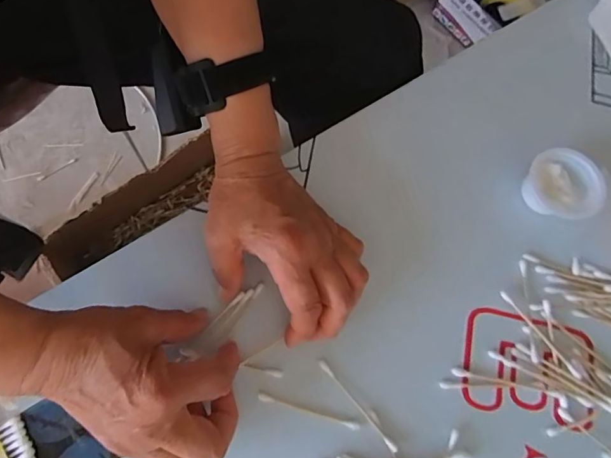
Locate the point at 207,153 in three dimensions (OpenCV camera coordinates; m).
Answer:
(-0.183, -0.139, 0.809)

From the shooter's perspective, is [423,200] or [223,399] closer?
[223,399]

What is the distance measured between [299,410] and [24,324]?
0.191 meters

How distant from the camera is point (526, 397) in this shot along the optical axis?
1.195 ft

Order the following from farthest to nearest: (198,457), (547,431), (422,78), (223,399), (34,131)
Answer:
(34,131), (422,78), (547,431), (223,399), (198,457)

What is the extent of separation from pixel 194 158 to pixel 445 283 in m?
0.555

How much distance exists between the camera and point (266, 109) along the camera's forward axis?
32.1 centimetres

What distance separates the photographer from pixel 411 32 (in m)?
0.398

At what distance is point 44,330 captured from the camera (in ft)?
0.810

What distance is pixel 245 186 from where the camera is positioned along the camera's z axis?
0.303m

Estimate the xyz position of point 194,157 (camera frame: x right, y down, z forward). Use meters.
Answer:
(-0.206, -0.132, 0.804)

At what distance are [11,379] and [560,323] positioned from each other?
369 mm

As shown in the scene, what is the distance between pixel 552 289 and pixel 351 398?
171mm

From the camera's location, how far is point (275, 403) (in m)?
0.335

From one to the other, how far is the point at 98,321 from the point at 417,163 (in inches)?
10.86

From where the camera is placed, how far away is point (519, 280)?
1.236ft

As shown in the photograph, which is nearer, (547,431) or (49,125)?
(547,431)

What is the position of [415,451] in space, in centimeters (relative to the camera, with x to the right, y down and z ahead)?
(6.9, 14.6, 34.0)

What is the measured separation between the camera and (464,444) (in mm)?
345

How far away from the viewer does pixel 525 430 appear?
36.2 centimetres

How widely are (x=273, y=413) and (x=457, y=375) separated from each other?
133 millimetres

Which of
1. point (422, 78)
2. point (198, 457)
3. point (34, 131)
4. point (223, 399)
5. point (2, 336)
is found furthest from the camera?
point (34, 131)
